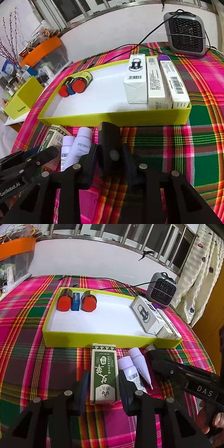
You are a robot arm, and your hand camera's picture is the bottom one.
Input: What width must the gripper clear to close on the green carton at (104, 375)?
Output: roughly 3.0 cm
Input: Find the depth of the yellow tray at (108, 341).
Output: Around 15.8 cm.
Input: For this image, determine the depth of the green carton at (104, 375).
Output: Roughly 10.8 cm from the viewpoint.
